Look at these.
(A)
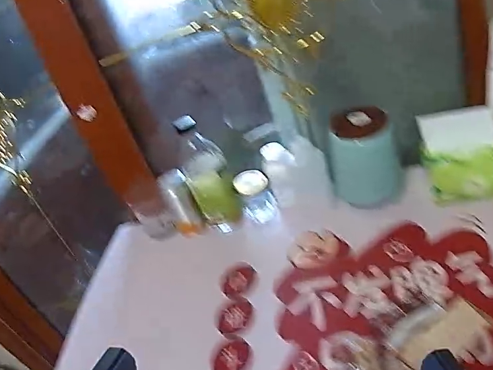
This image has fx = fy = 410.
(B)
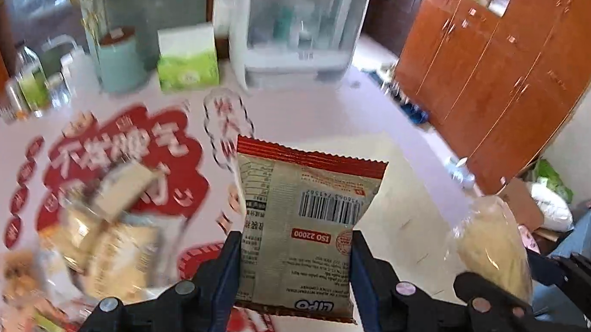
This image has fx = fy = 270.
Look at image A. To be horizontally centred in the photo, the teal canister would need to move left.
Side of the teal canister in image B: left.
